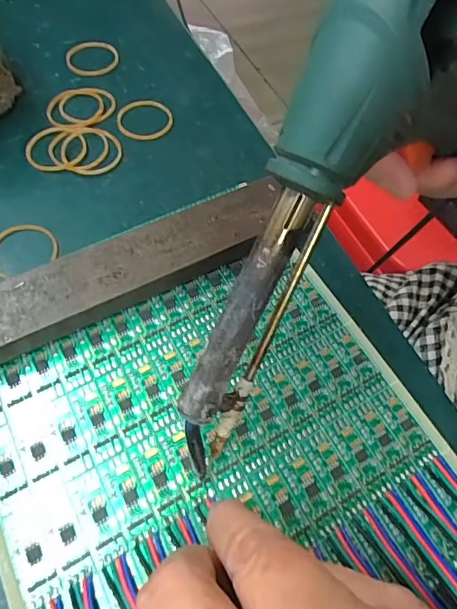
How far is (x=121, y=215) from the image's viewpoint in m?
0.25

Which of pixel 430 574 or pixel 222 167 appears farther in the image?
pixel 222 167

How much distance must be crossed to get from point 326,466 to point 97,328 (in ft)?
0.37

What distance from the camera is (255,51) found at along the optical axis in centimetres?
155.1

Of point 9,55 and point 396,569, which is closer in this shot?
point 396,569

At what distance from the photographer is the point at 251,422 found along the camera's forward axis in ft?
0.67

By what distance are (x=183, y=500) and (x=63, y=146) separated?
19.6 centimetres

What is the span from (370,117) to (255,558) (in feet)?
0.41

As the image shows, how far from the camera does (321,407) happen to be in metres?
0.21

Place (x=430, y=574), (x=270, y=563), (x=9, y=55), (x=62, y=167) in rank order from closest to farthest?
(x=270, y=563) → (x=430, y=574) → (x=62, y=167) → (x=9, y=55)

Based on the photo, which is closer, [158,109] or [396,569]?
[396,569]

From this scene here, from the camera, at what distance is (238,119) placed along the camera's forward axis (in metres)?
0.29

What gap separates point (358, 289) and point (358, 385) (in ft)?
0.16

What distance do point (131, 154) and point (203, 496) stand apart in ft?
0.60

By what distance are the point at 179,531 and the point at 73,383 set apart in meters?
0.07

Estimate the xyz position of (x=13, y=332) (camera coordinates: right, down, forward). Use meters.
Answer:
(-0.087, 0.011, 0.204)

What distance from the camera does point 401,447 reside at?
201mm

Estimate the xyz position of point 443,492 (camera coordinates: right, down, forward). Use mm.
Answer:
(84, 72, 194)

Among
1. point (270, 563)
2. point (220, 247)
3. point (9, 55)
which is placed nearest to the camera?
point (270, 563)

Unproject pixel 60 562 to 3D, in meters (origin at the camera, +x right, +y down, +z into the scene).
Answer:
(-0.059, 0.090, 0.183)

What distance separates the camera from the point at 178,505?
0.19 meters

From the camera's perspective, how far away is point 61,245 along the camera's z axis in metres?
0.24

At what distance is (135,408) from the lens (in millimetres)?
207
